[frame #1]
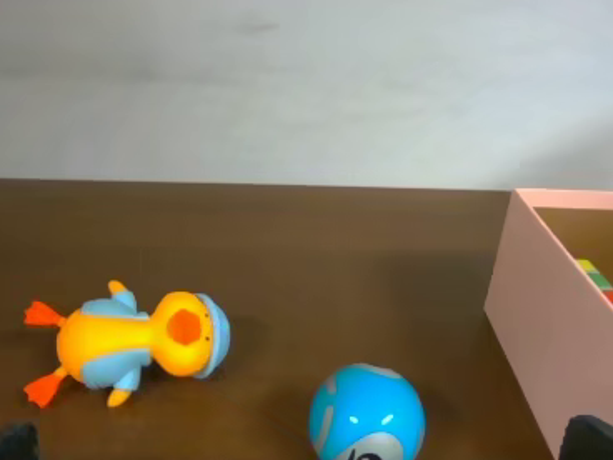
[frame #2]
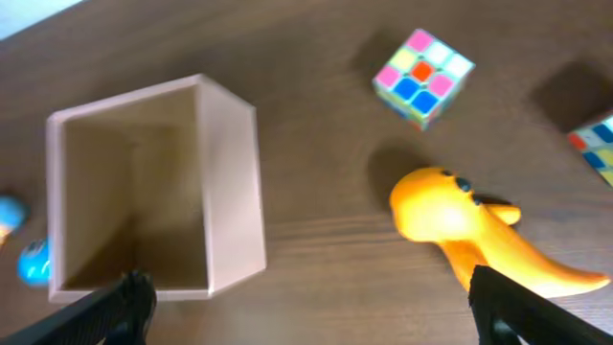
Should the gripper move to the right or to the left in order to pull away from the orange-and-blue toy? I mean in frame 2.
left

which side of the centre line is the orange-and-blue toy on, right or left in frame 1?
left

